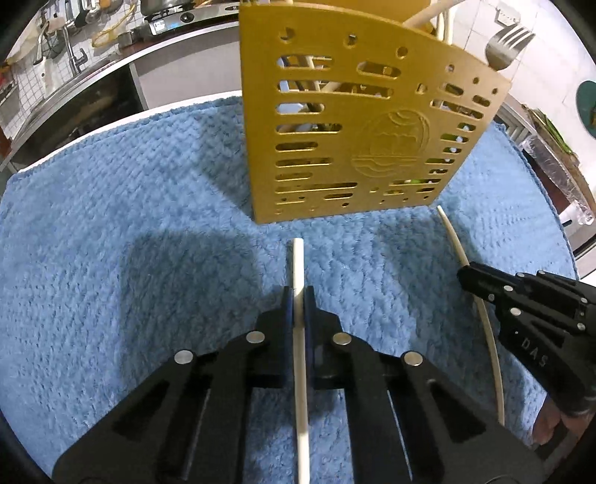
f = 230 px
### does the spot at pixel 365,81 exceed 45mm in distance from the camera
Yes.

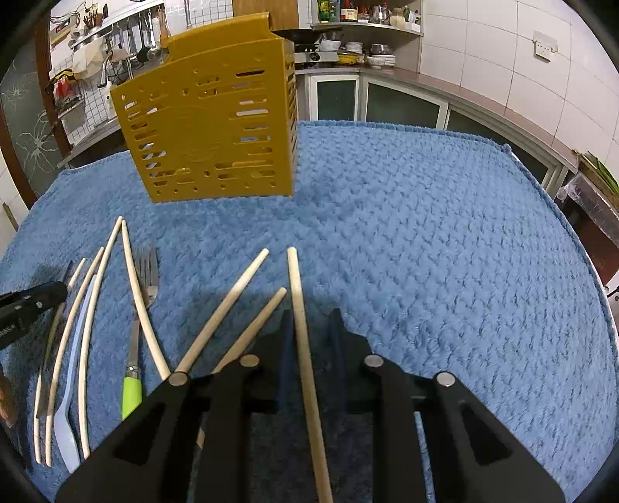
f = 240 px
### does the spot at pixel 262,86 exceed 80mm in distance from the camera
Yes.

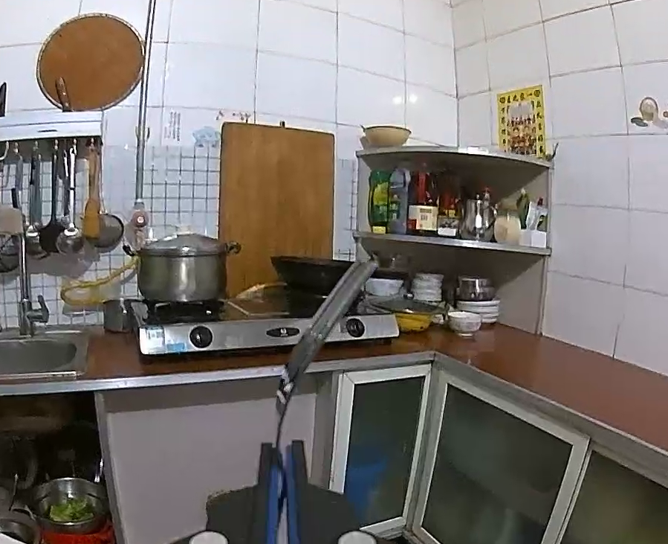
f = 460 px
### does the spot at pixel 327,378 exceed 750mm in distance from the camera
Yes.

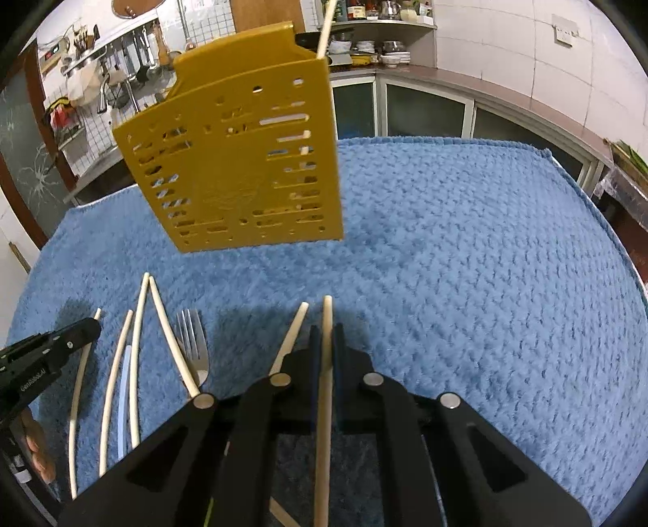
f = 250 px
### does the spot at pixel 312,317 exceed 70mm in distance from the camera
Yes.

